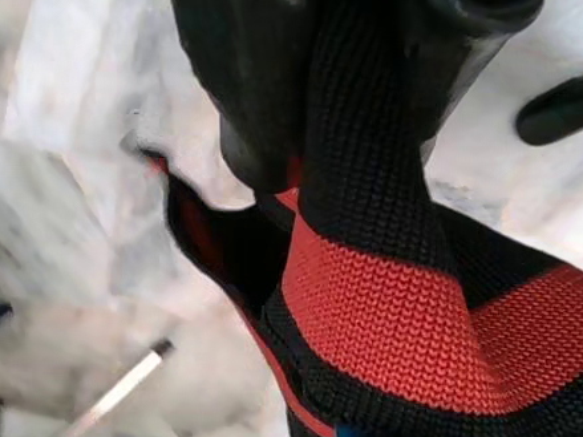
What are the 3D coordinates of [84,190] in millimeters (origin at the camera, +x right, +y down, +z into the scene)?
(-345, -46, 865)

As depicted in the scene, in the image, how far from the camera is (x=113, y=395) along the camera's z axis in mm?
887

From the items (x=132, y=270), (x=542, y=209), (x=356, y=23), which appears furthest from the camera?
(x=132, y=270)

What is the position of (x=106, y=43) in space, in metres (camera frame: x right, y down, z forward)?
(-0.268, -0.254, 0.759)

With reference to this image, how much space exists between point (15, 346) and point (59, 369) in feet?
0.32

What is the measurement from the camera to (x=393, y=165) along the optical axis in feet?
0.19

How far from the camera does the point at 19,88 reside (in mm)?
812

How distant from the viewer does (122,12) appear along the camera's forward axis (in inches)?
29.01

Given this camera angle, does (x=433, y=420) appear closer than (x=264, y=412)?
Yes

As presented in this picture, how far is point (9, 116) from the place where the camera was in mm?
834

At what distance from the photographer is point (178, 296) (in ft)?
3.02

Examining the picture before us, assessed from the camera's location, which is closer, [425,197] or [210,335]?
[425,197]

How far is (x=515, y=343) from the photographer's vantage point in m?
0.07

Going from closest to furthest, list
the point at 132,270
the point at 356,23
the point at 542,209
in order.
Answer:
the point at 356,23, the point at 542,209, the point at 132,270

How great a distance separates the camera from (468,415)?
0.196 feet

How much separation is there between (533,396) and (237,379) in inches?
37.81

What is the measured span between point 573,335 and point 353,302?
31 mm

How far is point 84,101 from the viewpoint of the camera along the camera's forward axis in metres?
0.80

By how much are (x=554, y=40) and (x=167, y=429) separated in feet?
3.15

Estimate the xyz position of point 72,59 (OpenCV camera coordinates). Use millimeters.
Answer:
(-327, -237, 777)

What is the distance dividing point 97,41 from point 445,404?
0.81 metres

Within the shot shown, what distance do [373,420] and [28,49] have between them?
874mm
